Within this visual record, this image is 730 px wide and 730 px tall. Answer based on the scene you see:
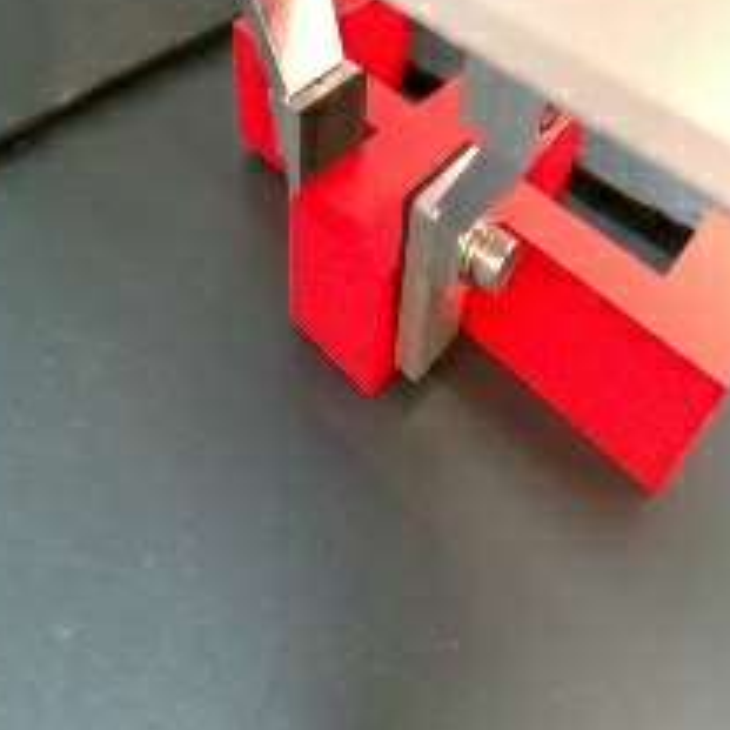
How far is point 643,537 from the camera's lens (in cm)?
12.9

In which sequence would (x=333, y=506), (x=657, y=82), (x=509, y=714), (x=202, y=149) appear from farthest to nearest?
1. (x=202, y=149)
2. (x=333, y=506)
3. (x=509, y=714)
4. (x=657, y=82)

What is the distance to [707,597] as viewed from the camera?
4.81 inches

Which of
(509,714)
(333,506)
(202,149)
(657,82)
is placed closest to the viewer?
(657,82)

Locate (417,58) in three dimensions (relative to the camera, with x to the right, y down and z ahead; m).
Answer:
(0.021, -0.091, 0.225)

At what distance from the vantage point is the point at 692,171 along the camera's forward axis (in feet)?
0.217

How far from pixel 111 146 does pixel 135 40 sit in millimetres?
39

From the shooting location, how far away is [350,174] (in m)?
0.147

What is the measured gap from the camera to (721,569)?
4.97 inches

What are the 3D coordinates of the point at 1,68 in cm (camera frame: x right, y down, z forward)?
(-12.3, -7.5, 18.3)

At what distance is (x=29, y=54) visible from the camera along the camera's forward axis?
0.617ft

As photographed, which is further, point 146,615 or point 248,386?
point 248,386

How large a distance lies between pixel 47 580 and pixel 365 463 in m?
0.072

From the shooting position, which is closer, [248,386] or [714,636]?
[714,636]

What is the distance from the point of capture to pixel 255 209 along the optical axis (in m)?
0.182

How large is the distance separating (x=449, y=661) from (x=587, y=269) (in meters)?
0.078

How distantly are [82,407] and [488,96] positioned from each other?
0.108m

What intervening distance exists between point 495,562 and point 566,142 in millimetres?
112

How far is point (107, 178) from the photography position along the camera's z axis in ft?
0.608

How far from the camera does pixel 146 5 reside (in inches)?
8.42

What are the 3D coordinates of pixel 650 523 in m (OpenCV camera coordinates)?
(0.067, 0.028, 0.131)

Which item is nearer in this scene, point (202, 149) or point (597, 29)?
point (597, 29)
